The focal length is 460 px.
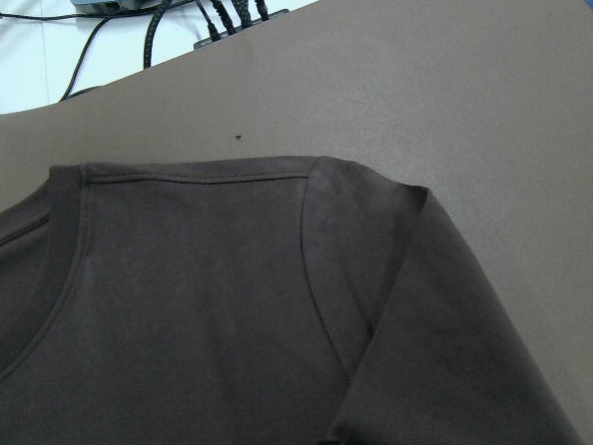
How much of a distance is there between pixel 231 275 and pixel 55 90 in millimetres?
349

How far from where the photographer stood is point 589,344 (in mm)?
185

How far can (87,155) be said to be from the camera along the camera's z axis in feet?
0.907

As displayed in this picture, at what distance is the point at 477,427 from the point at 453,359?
2.6cm

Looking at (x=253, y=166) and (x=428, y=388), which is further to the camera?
(x=253, y=166)

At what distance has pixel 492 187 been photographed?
222 mm

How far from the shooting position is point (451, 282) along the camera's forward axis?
0.659 feet

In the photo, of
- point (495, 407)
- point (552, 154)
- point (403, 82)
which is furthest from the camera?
point (403, 82)

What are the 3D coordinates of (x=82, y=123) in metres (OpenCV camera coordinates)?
(-0.133, -0.062, 0.288)

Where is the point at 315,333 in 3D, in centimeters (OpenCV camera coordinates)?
(0.9, 5.0, 20.7)

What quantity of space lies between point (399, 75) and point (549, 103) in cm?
8.0

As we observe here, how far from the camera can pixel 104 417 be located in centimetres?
20.8

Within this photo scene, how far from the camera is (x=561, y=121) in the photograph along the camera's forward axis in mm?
231

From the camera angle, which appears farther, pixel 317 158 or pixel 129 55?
pixel 129 55

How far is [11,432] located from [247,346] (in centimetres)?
11.5

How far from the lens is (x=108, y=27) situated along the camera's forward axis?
48.5cm

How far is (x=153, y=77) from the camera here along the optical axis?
29.5cm

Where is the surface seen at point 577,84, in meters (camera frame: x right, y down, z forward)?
(0.147, -0.072, 0.238)

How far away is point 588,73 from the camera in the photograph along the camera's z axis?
0.786 ft

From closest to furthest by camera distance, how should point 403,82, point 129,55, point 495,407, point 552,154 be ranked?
1. point 495,407
2. point 552,154
3. point 403,82
4. point 129,55

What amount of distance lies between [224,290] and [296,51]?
0.154 m

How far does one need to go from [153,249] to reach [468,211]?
6.26 inches

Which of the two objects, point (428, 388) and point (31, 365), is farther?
point (31, 365)
